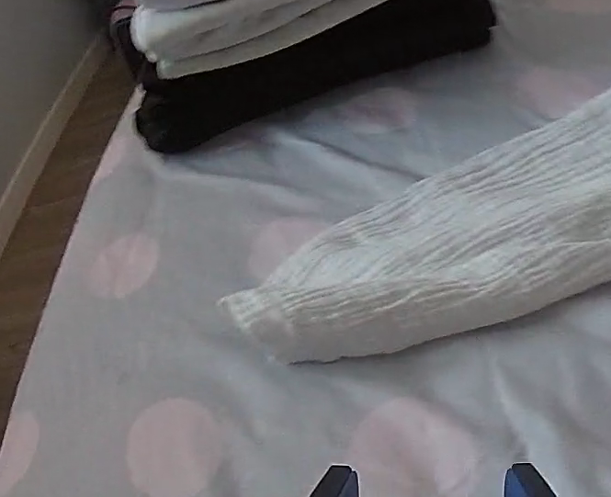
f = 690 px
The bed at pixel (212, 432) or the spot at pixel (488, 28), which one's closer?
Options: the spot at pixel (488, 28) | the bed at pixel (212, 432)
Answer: the bed at pixel (212, 432)
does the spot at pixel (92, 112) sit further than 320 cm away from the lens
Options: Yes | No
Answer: No
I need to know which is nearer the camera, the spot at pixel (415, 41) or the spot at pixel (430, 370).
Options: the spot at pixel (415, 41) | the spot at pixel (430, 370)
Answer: the spot at pixel (430, 370)
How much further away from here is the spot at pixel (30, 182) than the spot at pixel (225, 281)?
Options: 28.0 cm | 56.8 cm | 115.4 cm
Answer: 115.4 cm
